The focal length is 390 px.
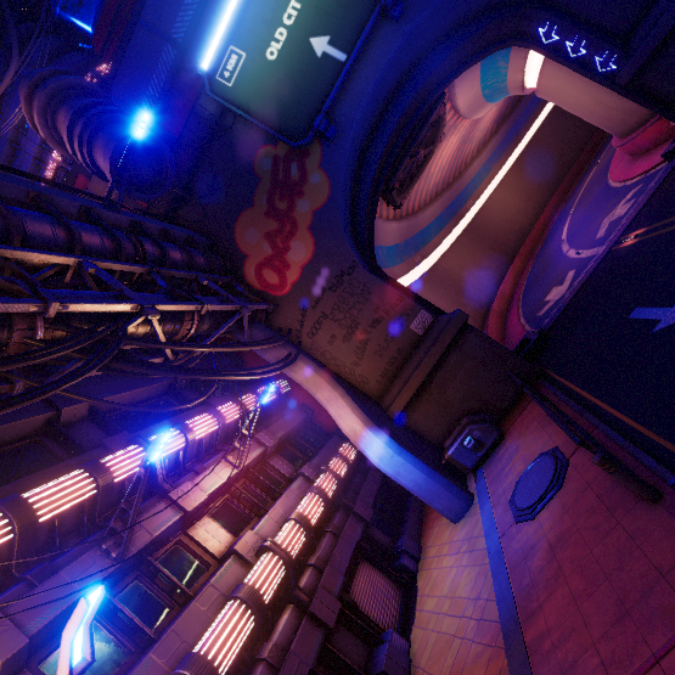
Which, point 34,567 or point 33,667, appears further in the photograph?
point 34,567

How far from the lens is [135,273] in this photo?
12878mm

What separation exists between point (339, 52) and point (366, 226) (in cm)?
703

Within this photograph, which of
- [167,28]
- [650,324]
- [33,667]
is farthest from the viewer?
[167,28]

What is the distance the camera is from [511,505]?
33.3ft

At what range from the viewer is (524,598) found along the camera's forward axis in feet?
24.1

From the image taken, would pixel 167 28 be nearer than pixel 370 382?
No

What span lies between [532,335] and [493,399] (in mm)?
5145

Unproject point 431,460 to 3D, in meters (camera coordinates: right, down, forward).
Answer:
(3.57, 4.69, 14.54)

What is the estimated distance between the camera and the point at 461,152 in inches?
1584

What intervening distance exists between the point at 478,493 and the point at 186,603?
30.2ft

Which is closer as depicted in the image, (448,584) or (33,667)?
(33,667)

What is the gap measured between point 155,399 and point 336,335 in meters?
7.80

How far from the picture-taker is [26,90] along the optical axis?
1711 centimetres

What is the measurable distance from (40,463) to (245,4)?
61.8 ft

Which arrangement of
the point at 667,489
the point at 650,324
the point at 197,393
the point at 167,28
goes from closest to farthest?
the point at 667,489
the point at 650,324
the point at 197,393
the point at 167,28

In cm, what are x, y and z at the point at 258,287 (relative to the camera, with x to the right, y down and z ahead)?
(-368, -229, 1838)

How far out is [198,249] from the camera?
59.8 ft

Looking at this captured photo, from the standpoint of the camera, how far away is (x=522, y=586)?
765 centimetres

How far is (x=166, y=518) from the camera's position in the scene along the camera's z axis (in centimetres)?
983

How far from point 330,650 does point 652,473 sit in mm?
8156

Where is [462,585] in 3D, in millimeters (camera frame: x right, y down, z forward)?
(3285, 6507, 9862)

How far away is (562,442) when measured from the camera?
993cm
